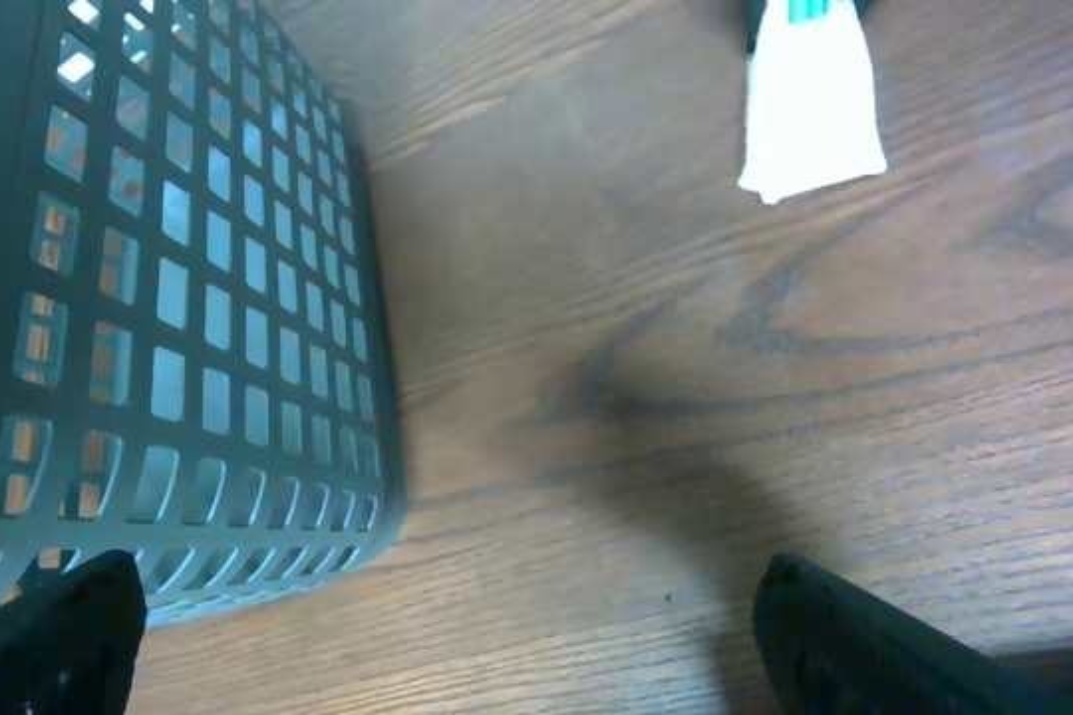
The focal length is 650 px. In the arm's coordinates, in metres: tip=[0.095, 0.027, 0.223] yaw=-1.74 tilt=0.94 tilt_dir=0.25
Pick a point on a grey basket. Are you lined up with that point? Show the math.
Grey basket: at (114, 390)
Spot straight below the gripper: (698, 600)
Offset right in the image ~ -0.132 m
Offset up in the image ~ 0.060 m
Image right, in the arm's axes = (cos(yaw), sin(yaw)) = (cos(-1.74), sin(-1.74)) = (-0.168, -0.986)
Image up, in the arm's axes = (-sin(yaw), cos(yaw)) = (0.986, -0.168)
Move = offset right * image right + offset up * image up = -0.132 * (-0.168, -0.986) + 0.060 * (0.986, -0.168) = (0.081, 0.120) m
Goal = tip + move = (0.095, 0.027) + (0.081, 0.120) = (0.176, 0.147) m
Distance to move = sqrt(0.081**2 + 0.120**2) = 0.145 m
Lined up (within 0.02 m)? 0.145 >= 0.02, so no
